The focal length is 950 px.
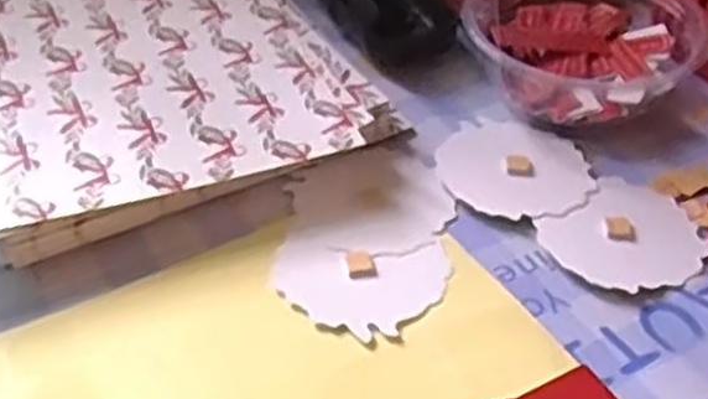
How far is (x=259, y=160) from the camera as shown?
39.6 centimetres

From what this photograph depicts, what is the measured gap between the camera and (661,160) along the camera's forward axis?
0.436m

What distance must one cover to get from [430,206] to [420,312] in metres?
0.060

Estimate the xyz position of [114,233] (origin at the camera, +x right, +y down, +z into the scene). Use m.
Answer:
(-0.097, 0.014, 0.388)

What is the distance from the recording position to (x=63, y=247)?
0.378 metres

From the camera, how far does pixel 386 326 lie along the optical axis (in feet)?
1.181

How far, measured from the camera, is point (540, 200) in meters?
0.408

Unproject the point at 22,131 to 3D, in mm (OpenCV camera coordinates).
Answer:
(-141, -29, 408)

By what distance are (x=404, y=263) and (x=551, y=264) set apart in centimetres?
6.0

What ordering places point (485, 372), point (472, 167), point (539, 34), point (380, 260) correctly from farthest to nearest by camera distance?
point (539, 34) → point (472, 167) → point (380, 260) → point (485, 372)

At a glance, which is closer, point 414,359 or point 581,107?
point 414,359

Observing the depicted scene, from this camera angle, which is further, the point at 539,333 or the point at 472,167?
the point at 472,167

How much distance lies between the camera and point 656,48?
0.469 m

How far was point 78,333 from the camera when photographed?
0.359 metres

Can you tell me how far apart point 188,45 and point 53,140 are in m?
0.090

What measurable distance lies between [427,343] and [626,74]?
18.0cm

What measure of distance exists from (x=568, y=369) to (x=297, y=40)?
0.214 meters

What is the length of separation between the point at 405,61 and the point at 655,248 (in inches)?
6.34

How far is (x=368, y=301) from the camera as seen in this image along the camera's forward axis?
1.207 feet

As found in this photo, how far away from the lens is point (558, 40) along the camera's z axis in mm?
466

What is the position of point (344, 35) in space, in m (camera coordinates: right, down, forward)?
(-0.005, -0.088, 0.508)

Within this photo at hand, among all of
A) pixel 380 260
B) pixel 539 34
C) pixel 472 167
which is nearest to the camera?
pixel 380 260
